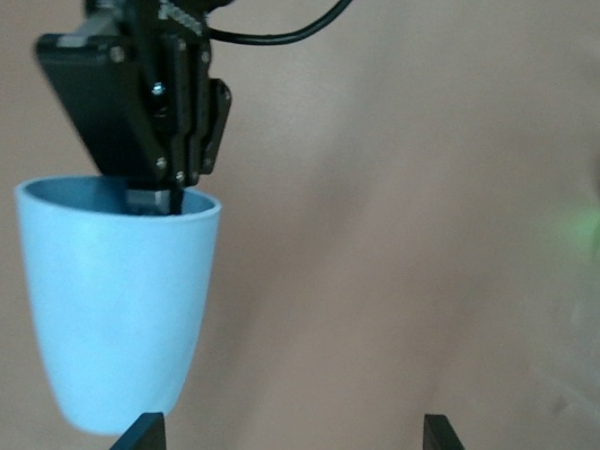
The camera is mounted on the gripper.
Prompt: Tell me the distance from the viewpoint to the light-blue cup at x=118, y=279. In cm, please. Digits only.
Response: 23.0

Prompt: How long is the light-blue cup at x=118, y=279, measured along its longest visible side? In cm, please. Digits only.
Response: 15.3

